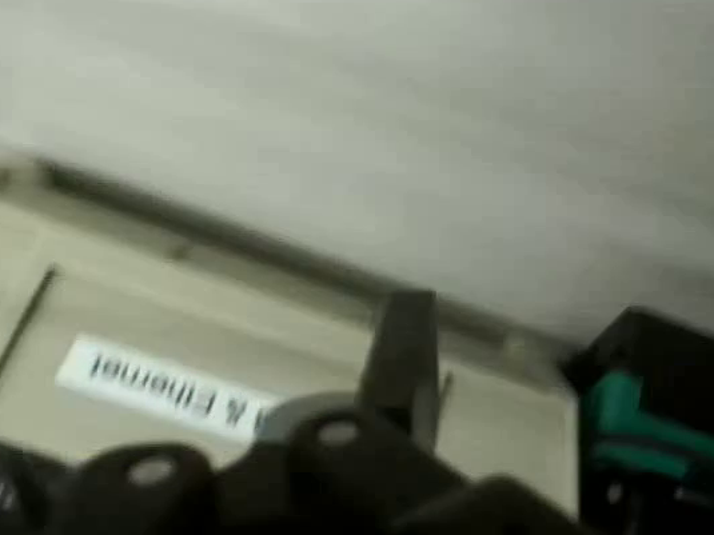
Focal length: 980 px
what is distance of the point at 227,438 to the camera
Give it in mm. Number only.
267
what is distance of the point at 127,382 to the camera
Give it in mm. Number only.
272
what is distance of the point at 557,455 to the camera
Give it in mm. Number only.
277
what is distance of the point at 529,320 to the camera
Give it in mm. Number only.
334
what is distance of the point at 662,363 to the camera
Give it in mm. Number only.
290
